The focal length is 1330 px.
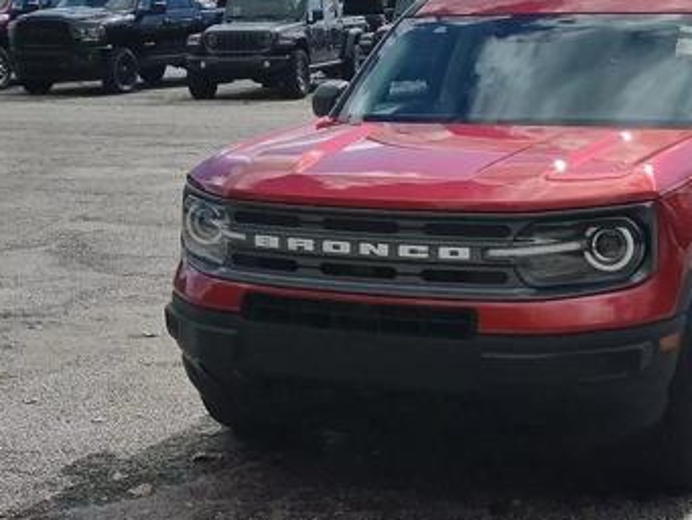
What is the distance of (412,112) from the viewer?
555 centimetres

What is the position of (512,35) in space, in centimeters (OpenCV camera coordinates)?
(72, -97, 569)

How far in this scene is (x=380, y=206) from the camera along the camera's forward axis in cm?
434

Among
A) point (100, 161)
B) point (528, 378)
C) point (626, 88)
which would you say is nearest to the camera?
point (528, 378)

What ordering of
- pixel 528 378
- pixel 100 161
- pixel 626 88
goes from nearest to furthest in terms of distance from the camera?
pixel 528 378, pixel 626 88, pixel 100 161

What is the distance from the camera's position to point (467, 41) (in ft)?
18.9

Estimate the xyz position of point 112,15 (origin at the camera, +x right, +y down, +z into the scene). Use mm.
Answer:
(-4410, -4635, 25475)

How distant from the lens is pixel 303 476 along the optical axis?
5101mm

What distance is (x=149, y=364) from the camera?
6.73 metres

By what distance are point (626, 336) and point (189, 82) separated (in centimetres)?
2054

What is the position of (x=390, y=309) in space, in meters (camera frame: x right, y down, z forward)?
(0.14, 0.16, 4.30)

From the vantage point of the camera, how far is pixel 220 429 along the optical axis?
5.69 m

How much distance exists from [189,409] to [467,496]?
1.64 meters

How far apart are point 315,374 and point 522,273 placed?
2.52 ft

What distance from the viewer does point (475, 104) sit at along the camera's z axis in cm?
545

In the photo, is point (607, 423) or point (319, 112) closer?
point (607, 423)

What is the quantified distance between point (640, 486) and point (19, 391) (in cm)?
305

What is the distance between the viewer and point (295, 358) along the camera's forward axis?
175 inches

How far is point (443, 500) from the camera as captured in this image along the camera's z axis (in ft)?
15.7

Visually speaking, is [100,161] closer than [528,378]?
No

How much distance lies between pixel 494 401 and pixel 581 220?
641 mm

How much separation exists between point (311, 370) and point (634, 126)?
1670mm

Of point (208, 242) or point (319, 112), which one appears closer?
point (208, 242)
